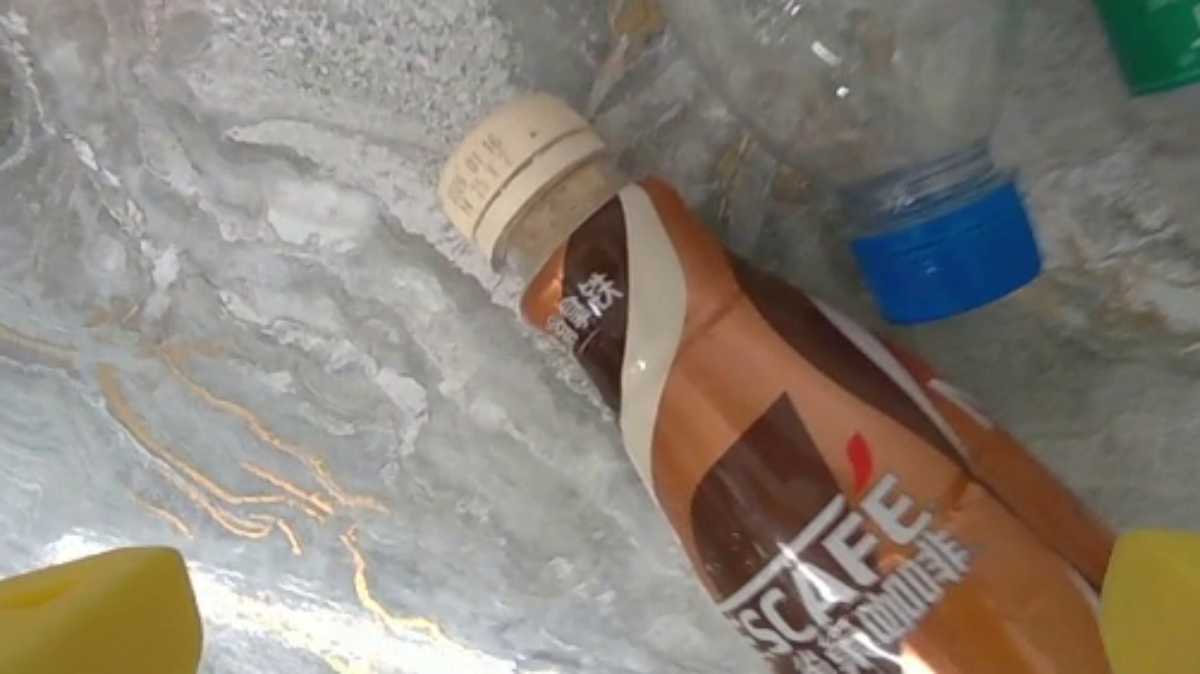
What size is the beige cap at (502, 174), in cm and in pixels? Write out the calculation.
True size ≈ 3.0 cm
Edge pixels: (453, 220), (573, 110)
Apparent size = √((573 - 453)² + (220 - 110)²) = 163 px
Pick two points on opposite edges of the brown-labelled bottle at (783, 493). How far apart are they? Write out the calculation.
True size ≈ 5.2 cm
Edge pixels: (696, 572), (926, 366)
Apparent size = √((926 - 696)² + (572 - 366)²) = 309 px
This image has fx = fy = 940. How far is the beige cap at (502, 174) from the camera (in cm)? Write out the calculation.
Distance = focal length × true size / apparent size = 940 × 3.0 / 163 = 17.3 cm
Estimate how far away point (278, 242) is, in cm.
20.5
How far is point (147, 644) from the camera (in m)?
0.085
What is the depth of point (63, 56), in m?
0.208
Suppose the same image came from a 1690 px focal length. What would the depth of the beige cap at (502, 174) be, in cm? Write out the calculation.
Distance = focal length × true size / apparent size = 1690 × 3.0 / 163 = 31.1 cm
